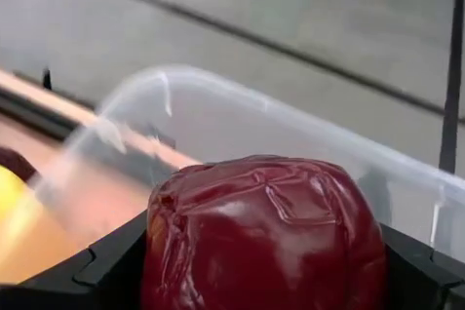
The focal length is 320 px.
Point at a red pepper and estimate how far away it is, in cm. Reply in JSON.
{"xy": [264, 258], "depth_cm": 6.3}
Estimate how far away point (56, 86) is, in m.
1.371
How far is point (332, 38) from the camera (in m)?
1.829
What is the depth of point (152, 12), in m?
1.702
